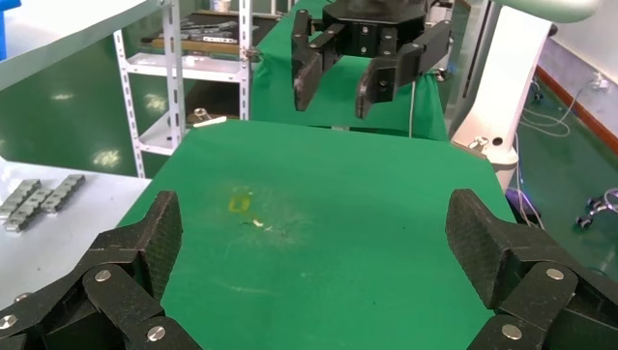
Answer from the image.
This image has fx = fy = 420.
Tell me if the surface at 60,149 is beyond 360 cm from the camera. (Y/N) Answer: N
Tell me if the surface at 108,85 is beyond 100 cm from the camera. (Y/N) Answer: Y
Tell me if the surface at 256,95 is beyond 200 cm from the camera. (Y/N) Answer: N
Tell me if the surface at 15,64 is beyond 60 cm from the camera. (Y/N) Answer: N
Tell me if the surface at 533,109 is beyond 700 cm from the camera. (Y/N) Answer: N
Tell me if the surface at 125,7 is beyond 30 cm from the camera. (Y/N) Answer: Y
